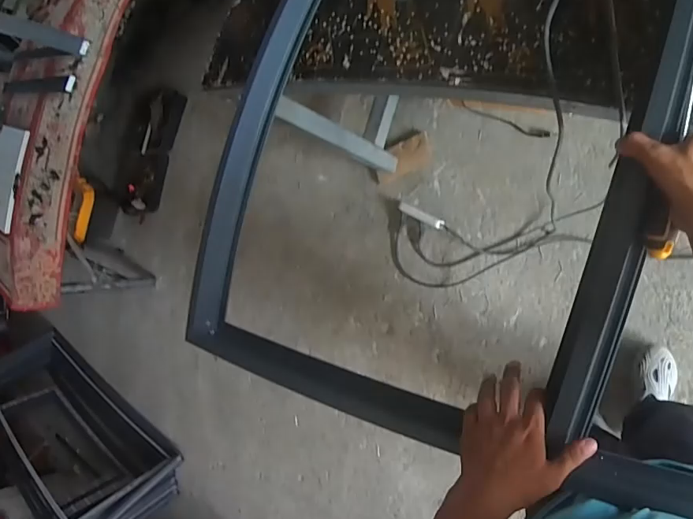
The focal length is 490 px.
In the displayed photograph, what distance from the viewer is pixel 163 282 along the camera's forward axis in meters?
2.024

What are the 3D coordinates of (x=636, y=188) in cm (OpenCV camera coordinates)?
(27.0, -7.6, 40.4)

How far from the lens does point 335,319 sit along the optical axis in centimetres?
156.9

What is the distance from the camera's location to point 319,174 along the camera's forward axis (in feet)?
5.370

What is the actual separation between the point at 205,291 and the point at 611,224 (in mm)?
549

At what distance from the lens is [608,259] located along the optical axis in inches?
16.06

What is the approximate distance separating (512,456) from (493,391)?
85mm

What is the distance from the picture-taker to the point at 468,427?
44.0 centimetres

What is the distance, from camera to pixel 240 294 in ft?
5.868

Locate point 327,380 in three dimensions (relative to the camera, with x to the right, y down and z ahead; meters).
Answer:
(-0.028, 0.145, 0.590)

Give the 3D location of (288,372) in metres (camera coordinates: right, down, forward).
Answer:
(-0.080, 0.140, 0.620)

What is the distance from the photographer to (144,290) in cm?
208.7

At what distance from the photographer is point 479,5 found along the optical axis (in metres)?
0.582

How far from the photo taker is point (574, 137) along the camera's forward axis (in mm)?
1192
